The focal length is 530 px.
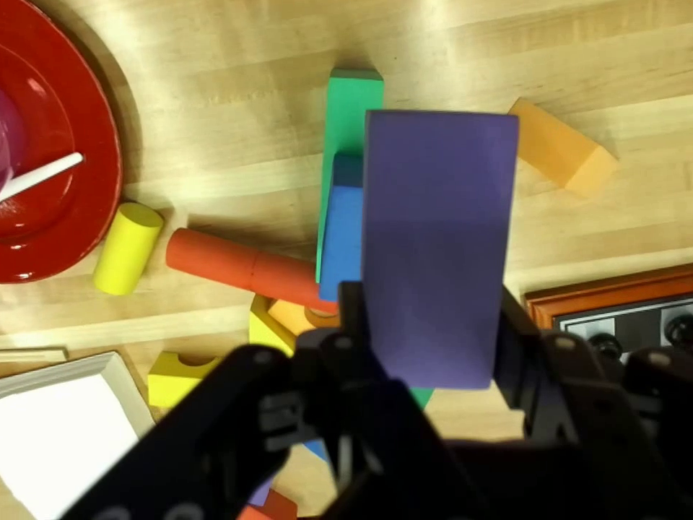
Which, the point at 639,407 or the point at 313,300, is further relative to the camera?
the point at 313,300

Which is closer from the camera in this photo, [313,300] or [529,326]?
[529,326]

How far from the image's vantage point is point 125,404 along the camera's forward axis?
0.520 meters

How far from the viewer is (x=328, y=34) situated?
40.3 centimetres

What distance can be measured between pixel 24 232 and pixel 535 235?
451 mm

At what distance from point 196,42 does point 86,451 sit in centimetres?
41.3

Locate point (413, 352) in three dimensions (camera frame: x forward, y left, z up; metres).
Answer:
(0.147, -0.018, -0.026)

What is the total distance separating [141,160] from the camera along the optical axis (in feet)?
1.454

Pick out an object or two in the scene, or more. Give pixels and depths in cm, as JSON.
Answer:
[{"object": "purple block", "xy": [439, 239], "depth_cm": 13.9}]

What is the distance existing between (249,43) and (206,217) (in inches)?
5.87

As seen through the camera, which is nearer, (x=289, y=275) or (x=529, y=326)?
(x=529, y=326)

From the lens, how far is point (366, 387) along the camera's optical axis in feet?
0.331

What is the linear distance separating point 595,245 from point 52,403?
53.1 centimetres

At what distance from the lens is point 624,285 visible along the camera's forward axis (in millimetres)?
473

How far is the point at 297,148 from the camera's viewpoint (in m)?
0.438

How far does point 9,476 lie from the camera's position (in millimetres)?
547

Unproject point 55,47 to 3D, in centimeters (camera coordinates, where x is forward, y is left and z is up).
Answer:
(38.9, 21.8, 15.9)

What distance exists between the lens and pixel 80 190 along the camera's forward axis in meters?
0.441
